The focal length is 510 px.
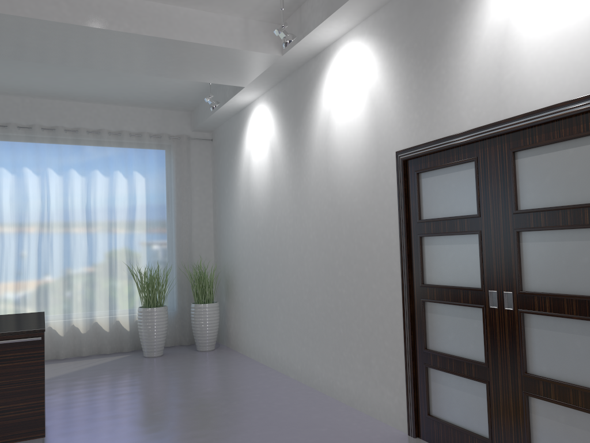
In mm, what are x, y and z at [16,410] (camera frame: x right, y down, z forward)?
(-1936, 1316, 3552)

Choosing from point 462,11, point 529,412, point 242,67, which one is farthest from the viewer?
point 242,67

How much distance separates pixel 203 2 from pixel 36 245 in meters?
4.10

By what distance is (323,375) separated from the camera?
4802 mm

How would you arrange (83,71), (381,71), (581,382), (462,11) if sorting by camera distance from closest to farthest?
(581,382)
(462,11)
(381,71)
(83,71)

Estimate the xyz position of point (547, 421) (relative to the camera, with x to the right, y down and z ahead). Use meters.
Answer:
(1.34, 1.06, 2.72)

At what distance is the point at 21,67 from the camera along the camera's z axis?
5760 mm

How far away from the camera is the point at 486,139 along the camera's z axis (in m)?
3.05

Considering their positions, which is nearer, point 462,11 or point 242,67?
point 462,11

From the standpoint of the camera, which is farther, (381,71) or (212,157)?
(212,157)

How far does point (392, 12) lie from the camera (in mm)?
3832

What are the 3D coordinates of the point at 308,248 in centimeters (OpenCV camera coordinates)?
(13, 27, 506)

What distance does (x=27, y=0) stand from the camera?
392cm

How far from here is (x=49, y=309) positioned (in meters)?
6.77

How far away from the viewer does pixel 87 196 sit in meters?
7.01

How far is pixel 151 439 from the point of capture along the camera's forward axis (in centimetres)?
376

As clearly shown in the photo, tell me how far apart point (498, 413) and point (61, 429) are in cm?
326

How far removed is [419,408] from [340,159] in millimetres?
2121

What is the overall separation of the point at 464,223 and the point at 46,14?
137 inches

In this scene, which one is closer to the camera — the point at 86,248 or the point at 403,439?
the point at 403,439

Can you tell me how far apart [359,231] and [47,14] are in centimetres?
300

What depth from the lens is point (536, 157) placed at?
277cm

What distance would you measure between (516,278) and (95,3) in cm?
376
